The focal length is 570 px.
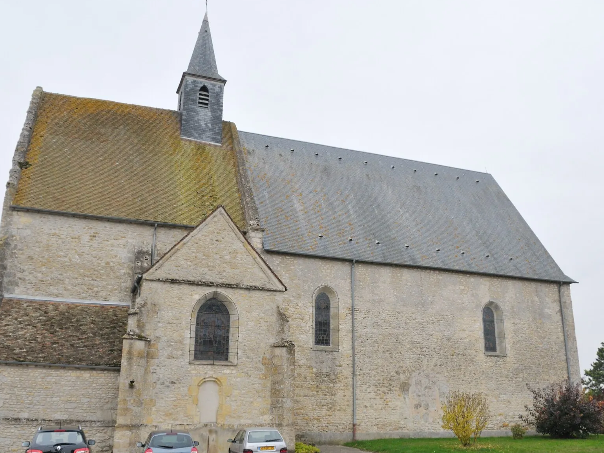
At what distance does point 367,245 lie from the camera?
79.0ft

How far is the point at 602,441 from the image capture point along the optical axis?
20.4 metres

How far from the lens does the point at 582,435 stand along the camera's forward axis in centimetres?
2209

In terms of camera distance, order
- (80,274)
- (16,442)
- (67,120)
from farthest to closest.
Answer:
(67,120), (80,274), (16,442)

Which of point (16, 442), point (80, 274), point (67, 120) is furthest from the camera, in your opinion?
point (67, 120)

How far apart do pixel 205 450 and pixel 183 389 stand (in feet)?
6.03

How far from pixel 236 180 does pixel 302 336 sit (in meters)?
7.03

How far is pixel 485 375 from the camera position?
24.1 m

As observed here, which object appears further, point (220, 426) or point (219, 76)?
point (219, 76)

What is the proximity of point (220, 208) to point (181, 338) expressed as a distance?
170 inches

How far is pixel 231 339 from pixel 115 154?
9.87 m

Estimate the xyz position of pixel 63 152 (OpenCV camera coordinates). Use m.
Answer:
(-9.20, -2.84, 21.86)

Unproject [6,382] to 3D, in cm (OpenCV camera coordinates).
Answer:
(-834, 441, 1594)

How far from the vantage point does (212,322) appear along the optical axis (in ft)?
57.7

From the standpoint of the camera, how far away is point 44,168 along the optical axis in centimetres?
2089

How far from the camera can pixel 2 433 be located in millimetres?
15621

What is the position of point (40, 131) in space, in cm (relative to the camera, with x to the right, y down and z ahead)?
(-1031, -375, 2233)

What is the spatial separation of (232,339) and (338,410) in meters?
6.07

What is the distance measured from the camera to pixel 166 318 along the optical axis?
55.3ft

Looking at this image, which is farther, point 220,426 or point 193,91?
point 193,91

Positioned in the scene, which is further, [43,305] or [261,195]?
[261,195]

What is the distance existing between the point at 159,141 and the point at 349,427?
13997mm

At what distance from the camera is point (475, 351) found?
79.5 feet
